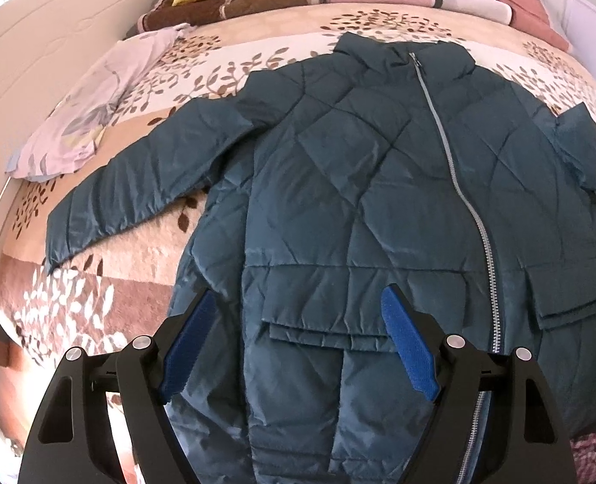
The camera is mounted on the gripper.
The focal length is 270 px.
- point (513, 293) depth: 15.3 cm
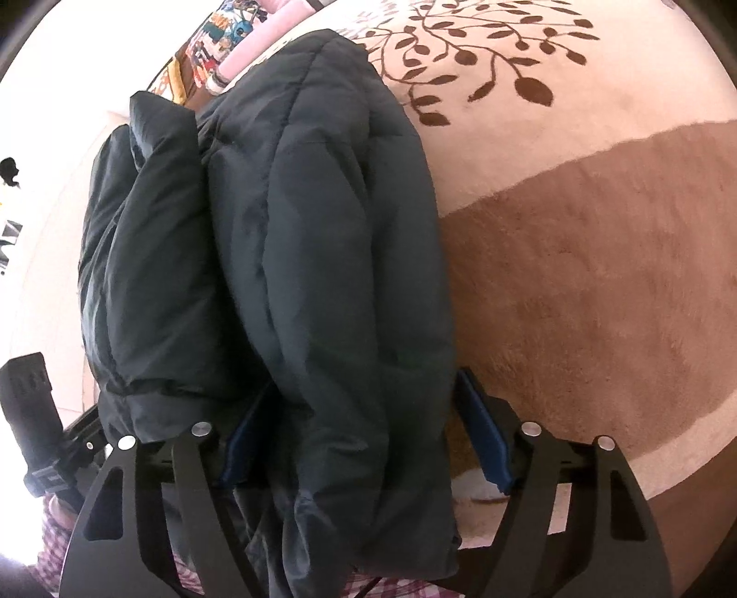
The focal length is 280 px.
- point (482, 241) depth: 11.7 cm
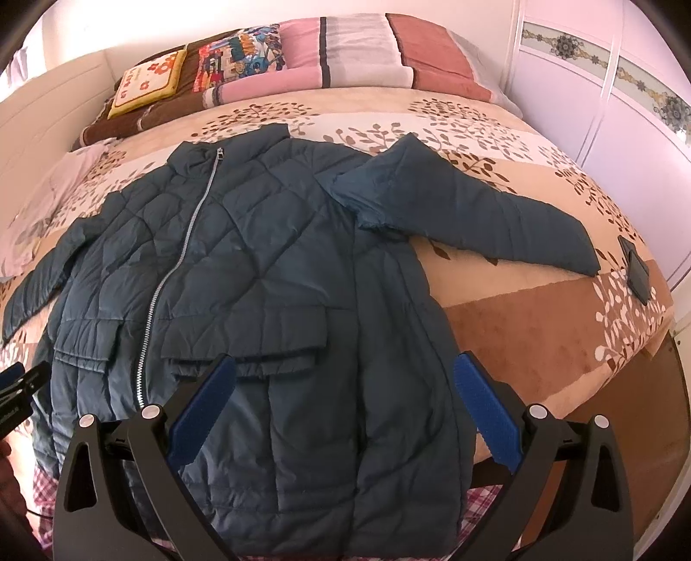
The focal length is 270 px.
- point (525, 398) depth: 21.0 cm
